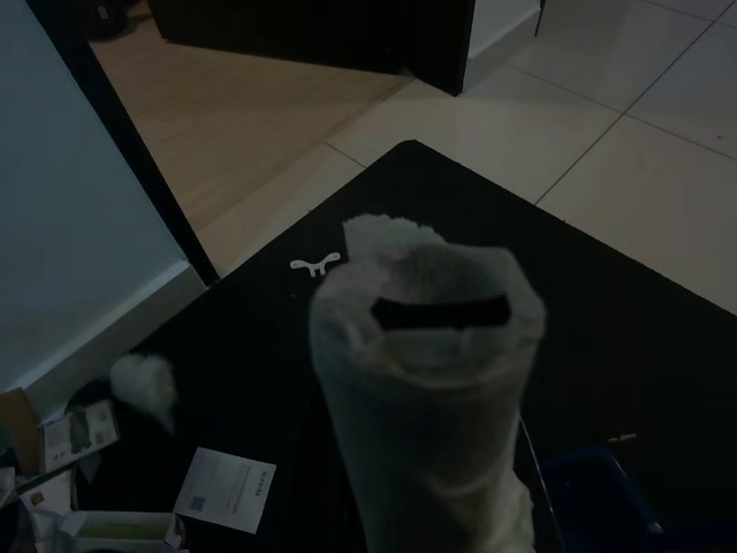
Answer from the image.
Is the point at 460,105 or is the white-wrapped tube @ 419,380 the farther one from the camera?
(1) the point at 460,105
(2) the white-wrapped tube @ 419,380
1

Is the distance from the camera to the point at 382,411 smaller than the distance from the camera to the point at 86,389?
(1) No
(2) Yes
2

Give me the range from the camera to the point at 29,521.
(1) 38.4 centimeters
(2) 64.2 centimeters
2

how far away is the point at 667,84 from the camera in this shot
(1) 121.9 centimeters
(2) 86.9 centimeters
1

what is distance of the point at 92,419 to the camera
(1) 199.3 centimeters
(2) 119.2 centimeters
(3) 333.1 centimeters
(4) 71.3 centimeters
4

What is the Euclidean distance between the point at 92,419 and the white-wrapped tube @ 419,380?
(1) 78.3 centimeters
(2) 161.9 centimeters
1

